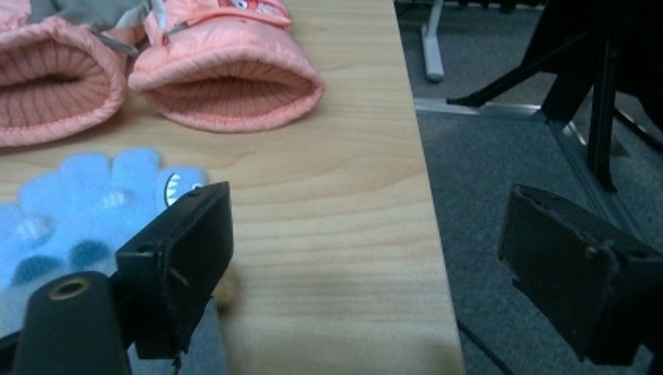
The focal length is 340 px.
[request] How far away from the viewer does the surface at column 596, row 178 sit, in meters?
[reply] 1.026 m from the camera.
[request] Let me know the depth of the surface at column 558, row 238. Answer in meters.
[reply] It's 0.073 m away.
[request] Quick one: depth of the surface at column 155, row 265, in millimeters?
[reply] Depth: 62 mm.
